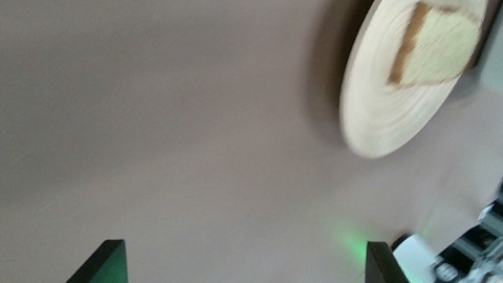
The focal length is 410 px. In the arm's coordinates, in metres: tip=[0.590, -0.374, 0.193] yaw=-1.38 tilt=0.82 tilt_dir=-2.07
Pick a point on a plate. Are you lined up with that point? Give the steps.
Plate: pixel (384, 108)
Spot straight below the gripper: (78, 84)
Gap right in the picture ≈ 0.371 m
Gap up in the picture ≈ -0.169 m
Picture right, in the arm's axes = (cos(yaw), sin(yaw)) = (cos(-1.38), sin(-1.38)) = (0.190, -0.982)
Picture up, in the arm's axes = (-sin(yaw), cos(yaw)) = (0.982, 0.190)
Move = gap right · picture right + gap up · picture up = 0.371 · (0.190, -0.982) + (-0.169) · (0.982, 0.190) = (-0.095, -0.396) m
Target = tip + move = (0.590, -0.374) + (-0.095, -0.396) = (0.495, -0.770) m
Distance to move = √((-0.095)² + (-0.396)²) = 0.407 m
Lined up (within 0.02 m)? 0.407 ≥ 0.02, so no
